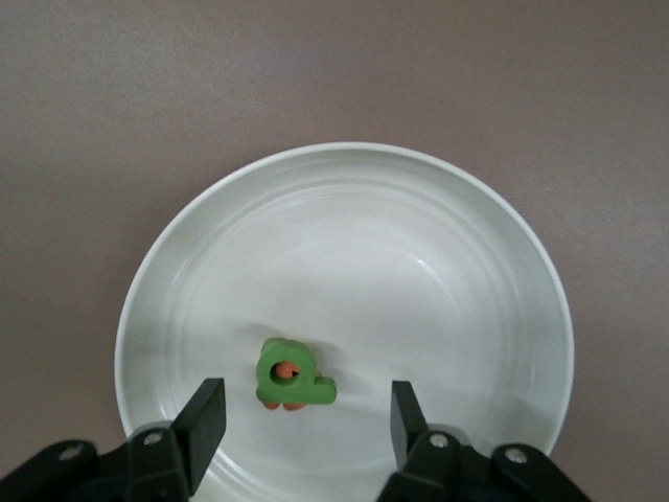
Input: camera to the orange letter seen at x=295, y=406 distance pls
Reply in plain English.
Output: The distance between the lens and the orange letter seen at x=295, y=406 is 170mm.
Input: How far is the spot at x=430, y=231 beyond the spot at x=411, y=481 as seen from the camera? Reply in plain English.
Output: The difference in camera distance, the spot at x=430, y=231 minus the spot at x=411, y=481, is 99mm.
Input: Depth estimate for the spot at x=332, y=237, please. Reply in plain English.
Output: The range from the camera to the spot at x=332, y=237 is 188mm.
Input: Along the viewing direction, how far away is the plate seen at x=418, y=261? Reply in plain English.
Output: Seen from the camera, the plate seen at x=418, y=261 lies at a depth of 191mm.
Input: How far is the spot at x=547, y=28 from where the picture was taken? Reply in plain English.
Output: Seen from the camera, the spot at x=547, y=28 lies at a depth of 185mm.
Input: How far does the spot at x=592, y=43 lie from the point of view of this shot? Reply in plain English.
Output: The z-distance from the camera to the spot at x=592, y=43 is 186mm.
